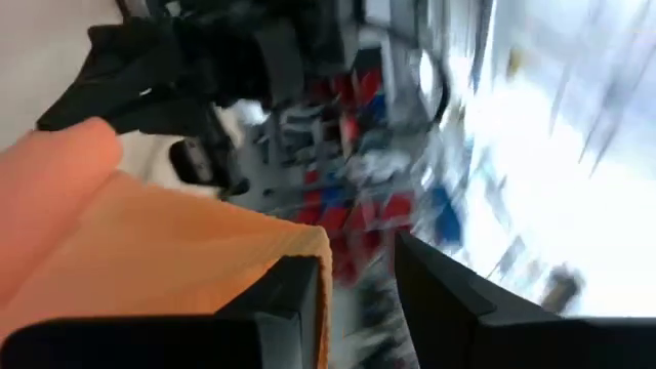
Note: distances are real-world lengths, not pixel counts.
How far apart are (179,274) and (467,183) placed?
4.622 meters

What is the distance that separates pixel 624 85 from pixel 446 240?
5.981 feet

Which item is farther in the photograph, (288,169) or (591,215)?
(288,169)

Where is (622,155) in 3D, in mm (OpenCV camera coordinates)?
(2390, -251, 2685)

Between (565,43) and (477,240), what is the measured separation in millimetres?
2225

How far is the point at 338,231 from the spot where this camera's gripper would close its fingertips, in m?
3.083

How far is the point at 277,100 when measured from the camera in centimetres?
21.9

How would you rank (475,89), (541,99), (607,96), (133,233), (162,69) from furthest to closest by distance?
1. (475,89)
2. (541,99)
3. (607,96)
4. (162,69)
5. (133,233)

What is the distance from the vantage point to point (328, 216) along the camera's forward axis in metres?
3.349

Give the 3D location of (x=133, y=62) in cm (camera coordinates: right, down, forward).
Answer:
(-10.7, -6.8, 18.0)

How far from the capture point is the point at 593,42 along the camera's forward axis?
8.763 ft

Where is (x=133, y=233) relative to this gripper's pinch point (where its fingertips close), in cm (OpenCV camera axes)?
(-10.2, 0.4, 4.5)

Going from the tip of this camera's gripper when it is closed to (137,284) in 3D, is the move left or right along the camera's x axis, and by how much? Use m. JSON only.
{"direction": "left", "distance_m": 0.093}

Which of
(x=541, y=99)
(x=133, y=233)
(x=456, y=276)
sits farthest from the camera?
(x=541, y=99)

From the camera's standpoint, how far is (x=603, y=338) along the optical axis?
36 mm

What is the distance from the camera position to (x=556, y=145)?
11.006 ft

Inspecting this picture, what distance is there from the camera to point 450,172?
14.674ft

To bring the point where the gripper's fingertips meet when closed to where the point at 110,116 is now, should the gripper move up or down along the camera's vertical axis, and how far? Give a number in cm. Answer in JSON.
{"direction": "up", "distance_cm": 5.6}

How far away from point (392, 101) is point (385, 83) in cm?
25.3

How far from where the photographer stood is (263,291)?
65 mm

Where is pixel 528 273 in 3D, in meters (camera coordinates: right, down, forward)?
(2.175, 0.955, 3.612)

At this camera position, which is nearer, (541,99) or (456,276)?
(456,276)

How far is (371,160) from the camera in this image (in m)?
3.596

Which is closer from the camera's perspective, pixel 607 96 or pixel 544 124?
pixel 607 96

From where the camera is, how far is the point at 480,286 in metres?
0.069

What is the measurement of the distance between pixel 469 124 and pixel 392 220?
6.753ft

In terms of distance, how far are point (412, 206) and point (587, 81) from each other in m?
1.830
